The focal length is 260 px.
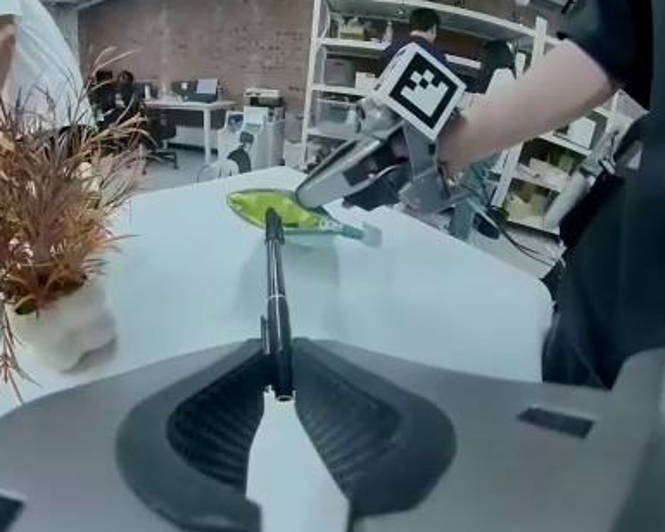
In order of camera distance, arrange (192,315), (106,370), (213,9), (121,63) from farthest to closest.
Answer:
1. (121,63)
2. (213,9)
3. (192,315)
4. (106,370)

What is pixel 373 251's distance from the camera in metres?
0.44

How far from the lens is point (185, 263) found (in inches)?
12.77

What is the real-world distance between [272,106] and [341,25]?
112.1 centimetres

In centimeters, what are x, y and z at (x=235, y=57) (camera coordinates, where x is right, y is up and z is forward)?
(-106.7, 249.3, 234.0)

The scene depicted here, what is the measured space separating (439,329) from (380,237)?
208 mm

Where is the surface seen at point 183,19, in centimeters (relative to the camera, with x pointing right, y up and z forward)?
(-176.4, 313.1, 202.6)

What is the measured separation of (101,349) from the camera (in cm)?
19.5

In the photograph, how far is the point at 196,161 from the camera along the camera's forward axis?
8.961ft

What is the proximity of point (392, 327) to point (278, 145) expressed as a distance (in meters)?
2.79

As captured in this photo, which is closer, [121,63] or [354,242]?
[354,242]

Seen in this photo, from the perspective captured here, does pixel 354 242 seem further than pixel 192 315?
Yes

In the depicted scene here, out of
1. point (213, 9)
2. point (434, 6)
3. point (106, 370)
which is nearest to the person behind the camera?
point (106, 370)

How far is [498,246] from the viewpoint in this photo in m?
2.32

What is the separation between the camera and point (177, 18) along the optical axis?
200.4 cm

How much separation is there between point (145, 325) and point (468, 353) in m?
0.36

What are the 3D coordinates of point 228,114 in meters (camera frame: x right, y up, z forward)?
(-0.968, 1.463, 2.099)

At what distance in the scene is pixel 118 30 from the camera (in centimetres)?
201.2

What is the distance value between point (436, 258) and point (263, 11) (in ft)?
11.00

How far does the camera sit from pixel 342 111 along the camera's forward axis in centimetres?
205.0

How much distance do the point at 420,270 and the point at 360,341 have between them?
0.18 meters

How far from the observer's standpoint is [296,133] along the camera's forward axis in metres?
2.62

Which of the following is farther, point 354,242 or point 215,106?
point 215,106
